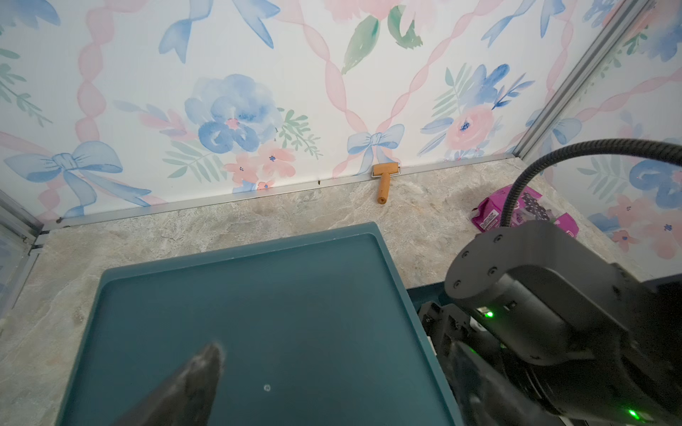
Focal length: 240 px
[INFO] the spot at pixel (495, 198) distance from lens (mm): 480
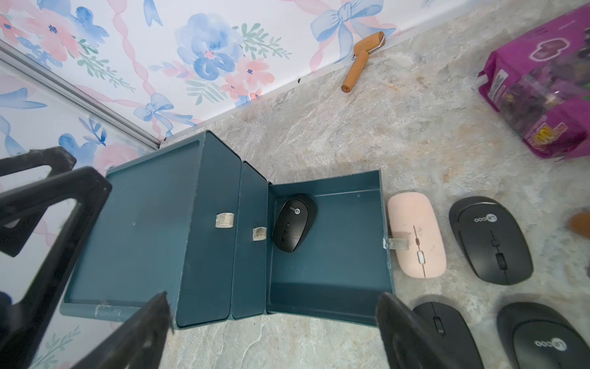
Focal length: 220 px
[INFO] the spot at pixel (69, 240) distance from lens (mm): 97
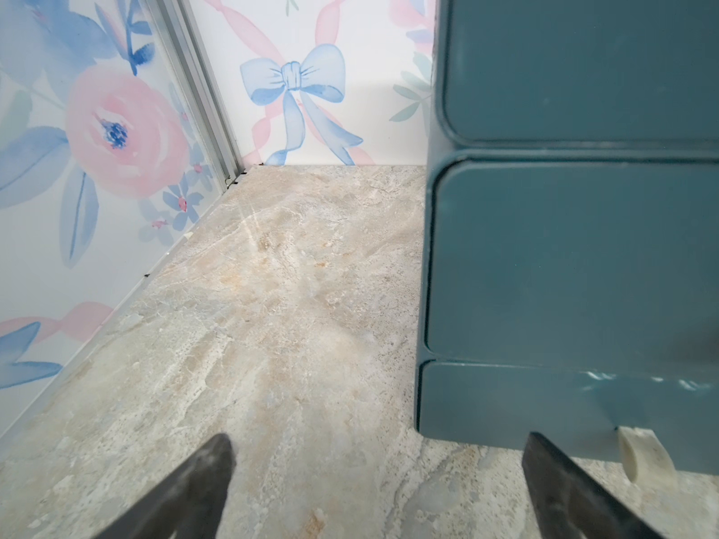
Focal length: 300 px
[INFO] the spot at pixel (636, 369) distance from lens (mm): 104
